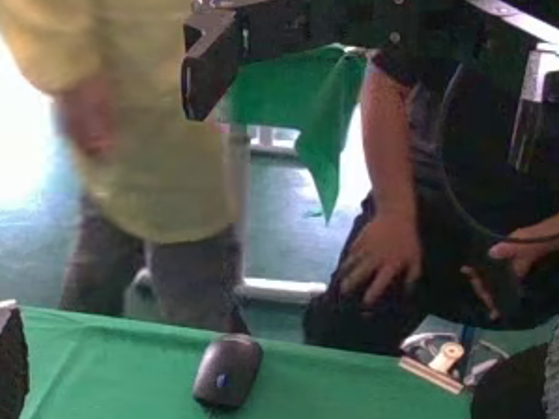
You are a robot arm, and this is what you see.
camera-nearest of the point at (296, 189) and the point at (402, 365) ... The point at (402, 365).
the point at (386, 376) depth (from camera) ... 886 millimeters.
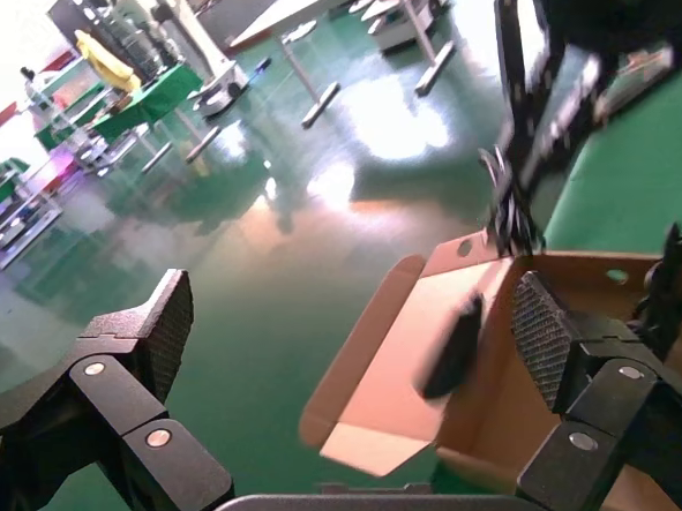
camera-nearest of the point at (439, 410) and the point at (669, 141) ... The point at (439, 410).
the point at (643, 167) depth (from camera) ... 608 millimeters.
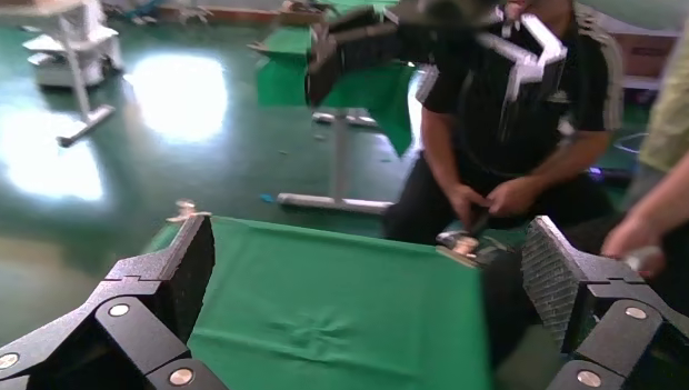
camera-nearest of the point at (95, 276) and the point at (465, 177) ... The point at (465, 177).
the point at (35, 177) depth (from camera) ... 2483 millimeters.
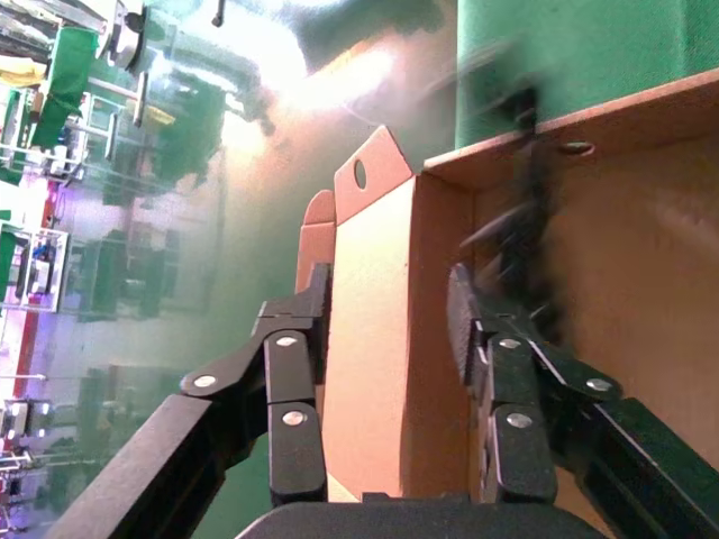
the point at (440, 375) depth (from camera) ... 308 millimeters.
